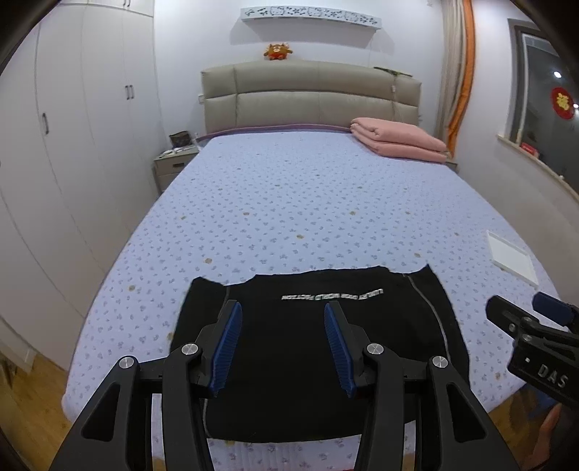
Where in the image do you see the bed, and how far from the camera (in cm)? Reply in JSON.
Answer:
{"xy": [307, 203], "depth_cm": 77.9}

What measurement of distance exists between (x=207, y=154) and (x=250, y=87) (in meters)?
0.797

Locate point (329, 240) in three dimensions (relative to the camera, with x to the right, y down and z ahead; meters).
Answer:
(0.119, -0.019, 0.629)

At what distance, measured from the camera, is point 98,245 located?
109.8cm

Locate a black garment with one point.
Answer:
(326,348)

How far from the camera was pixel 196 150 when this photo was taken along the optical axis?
5.660ft

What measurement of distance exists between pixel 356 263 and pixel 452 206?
2.246 feet

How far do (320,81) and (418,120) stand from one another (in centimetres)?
99.5

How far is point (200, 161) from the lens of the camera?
3.750 feet

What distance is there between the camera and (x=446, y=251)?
0.598m

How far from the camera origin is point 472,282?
1.628ft

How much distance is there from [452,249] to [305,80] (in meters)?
1.649

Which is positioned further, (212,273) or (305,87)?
(305,87)

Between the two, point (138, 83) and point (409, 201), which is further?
point (138, 83)

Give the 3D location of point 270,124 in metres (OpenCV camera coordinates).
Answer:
(-0.140, -0.991, 1.628)

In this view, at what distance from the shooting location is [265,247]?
602 millimetres

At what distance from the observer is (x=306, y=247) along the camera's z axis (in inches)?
23.78

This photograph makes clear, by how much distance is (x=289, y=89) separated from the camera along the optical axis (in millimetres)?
1509

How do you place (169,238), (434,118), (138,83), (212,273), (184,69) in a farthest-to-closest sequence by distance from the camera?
1. (434,118)
2. (184,69)
3. (138,83)
4. (169,238)
5. (212,273)

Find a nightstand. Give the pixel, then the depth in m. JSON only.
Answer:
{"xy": [173, 162], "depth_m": 1.731}

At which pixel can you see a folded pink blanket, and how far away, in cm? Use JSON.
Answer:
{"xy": [398, 138], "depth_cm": 122.2}
